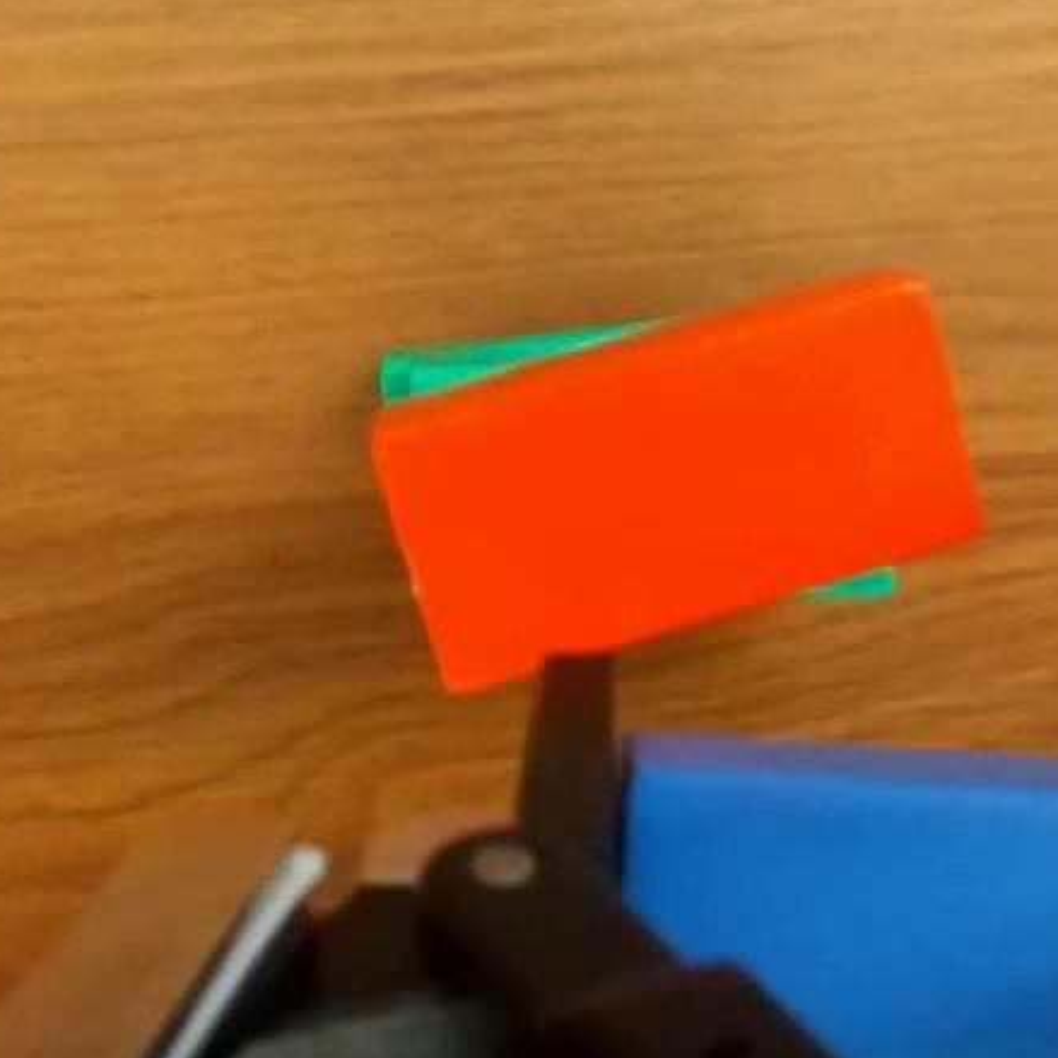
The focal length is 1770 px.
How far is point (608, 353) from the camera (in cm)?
18.5
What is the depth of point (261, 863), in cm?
11.8
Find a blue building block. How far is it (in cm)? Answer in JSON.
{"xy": [1011, 945], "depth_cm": 14.1}
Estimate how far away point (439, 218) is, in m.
0.263
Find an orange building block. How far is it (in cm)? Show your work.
Pixel: (683, 478)
Edge pixels: (400, 556), (956, 397)
Size in the image = √((956 - 400)² + (556 - 397)²) = 578 px
True size ≈ 6.0 cm
Distance = focal length · true size / size in the image = 1770 · 6.0 / 578 = 18.4 cm
